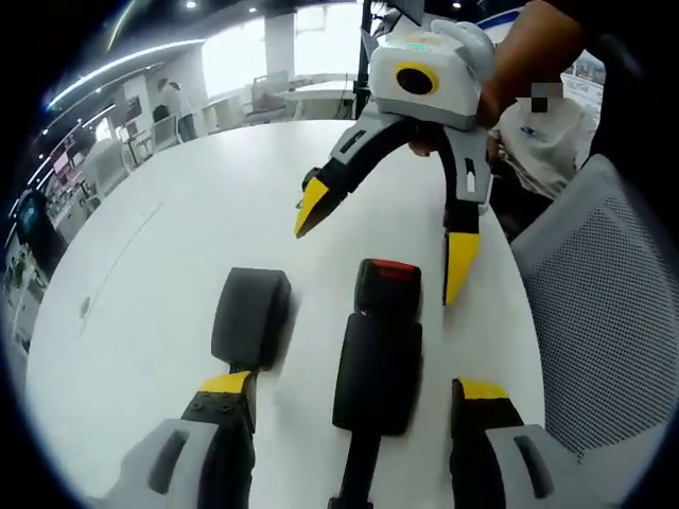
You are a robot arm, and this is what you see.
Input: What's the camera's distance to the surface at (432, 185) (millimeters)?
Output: It's about 315 mm away.
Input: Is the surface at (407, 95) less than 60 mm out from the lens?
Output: No
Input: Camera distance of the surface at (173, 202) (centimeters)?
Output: About 29.7 cm from the camera.
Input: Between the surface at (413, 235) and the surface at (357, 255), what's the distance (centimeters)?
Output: ~7.0 cm
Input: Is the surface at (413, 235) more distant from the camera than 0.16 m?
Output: Yes
